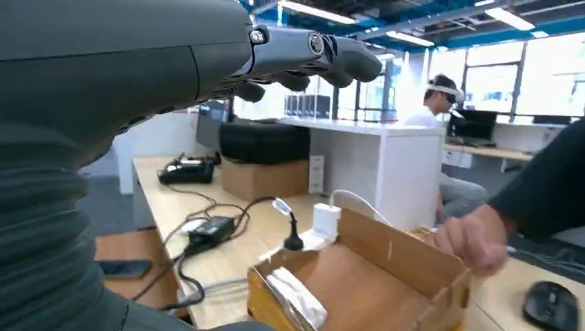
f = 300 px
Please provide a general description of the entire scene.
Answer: A grey and black robotic arm and hand extend over a light wooden desk that holds an open brown box, a power adapter and several cables. A person's hand is visible beside the box, and a black computer mouse lies to the right. In the background, a person wearing a white headset is seated near large windows.
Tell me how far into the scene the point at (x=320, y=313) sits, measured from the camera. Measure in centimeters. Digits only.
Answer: 34.6
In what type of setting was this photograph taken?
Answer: An indoor office or workspace
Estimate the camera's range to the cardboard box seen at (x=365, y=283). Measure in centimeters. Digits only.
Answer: 40.0
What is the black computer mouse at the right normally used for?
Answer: Controlling a computer's pointer
